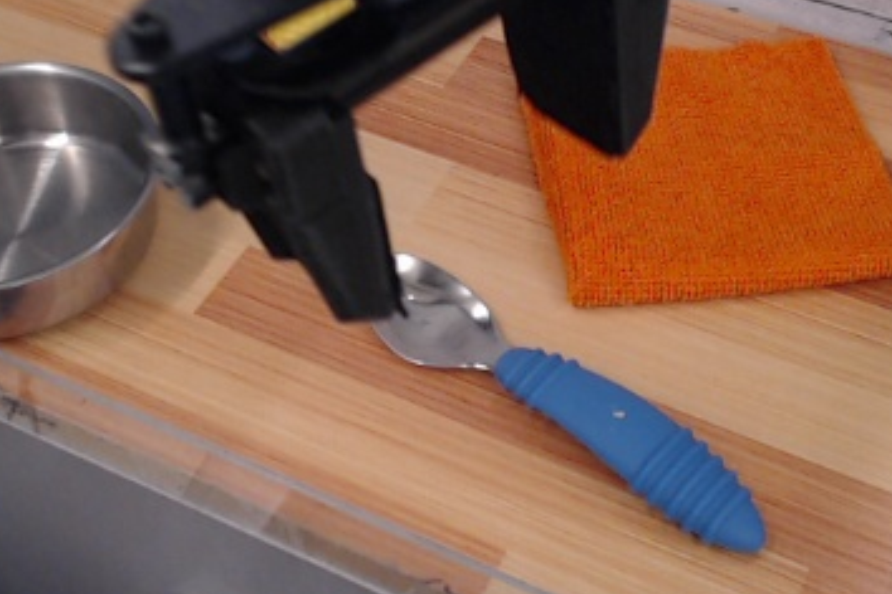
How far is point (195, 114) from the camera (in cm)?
21.5
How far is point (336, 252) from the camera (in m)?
0.231
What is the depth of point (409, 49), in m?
0.233
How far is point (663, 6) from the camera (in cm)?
25.3
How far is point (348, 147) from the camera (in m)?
0.221
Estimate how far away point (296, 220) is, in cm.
22.2
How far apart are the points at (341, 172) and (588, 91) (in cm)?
6.2
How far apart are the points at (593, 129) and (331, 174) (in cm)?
6.8
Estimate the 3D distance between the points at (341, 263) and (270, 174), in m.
0.023
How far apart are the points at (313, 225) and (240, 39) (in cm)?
3.2
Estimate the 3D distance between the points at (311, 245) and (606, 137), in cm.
6.7
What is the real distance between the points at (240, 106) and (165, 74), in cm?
1.4
